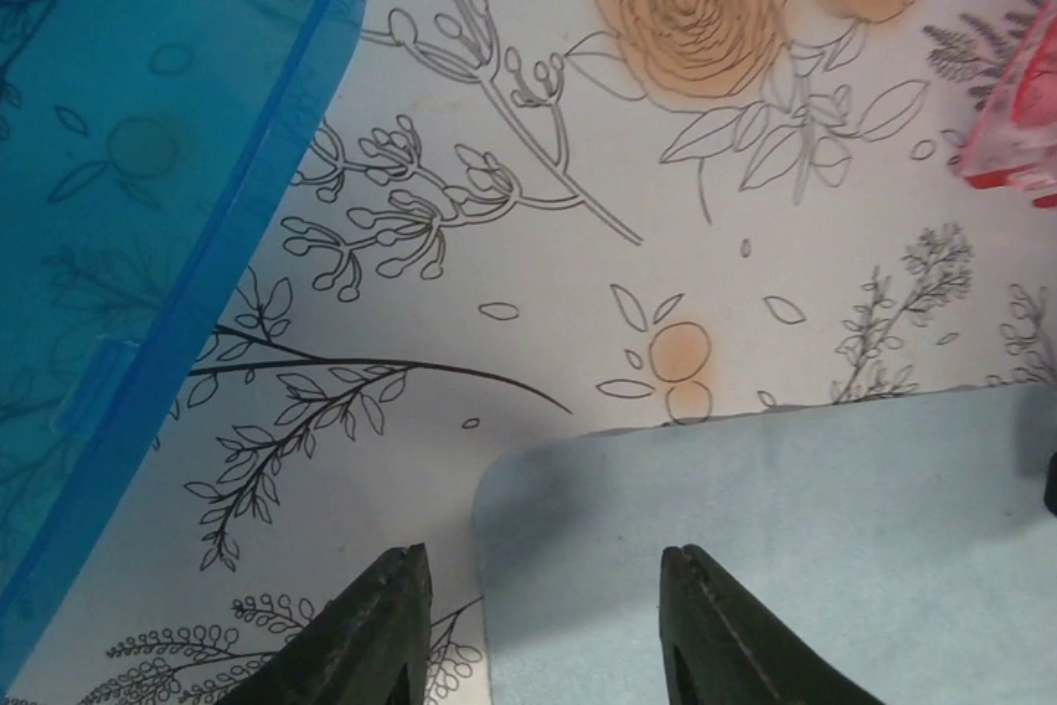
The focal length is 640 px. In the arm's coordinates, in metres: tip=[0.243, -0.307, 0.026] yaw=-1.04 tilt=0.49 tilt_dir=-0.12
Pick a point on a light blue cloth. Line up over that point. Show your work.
Light blue cloth: at (865, 507)
Spot straight below the gripper: (513, 541)
Error right in the picture: about 0.077 m
Error up in the picture: about -0.002 m
Picture right, in the arm's axes = (cos(yaw), sin(yaw)) = (cos(-1.04), sin(-1.04)) = (0.506, -0.862)
Picture up, in the arm's axes = (-sin(yaw), cos(yaw)) = (0.862, 0.506)
Move = error right * picture right + error up * picture up = 0.077 * (0.506, -0.862) + (-0.002) * (0.862, 0.506) = (0.037, -0.067) m
Goal = tip + move = (0.243, -0.307) + (0.037, -0.067) = (0.280, -0.374) m
Length of the move = sqrt(0.037^2 + (-0.067)^2) = 0.077 m
Lined up already (within 0.02 m)? 0.077 >= 0.02, so no
